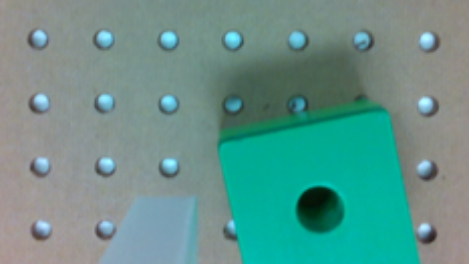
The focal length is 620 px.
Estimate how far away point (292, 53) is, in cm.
23.9
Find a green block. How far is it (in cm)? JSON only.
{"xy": [323, 200], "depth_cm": 23.7}
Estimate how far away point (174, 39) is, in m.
0.24
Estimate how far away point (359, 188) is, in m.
0.21
